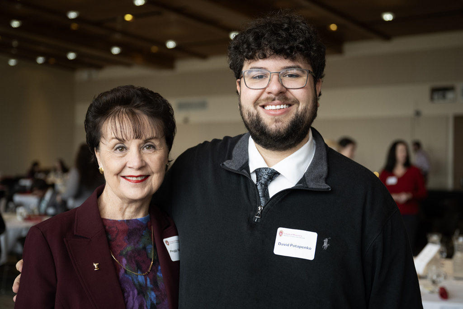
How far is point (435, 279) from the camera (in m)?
2.717
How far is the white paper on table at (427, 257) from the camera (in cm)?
295.1
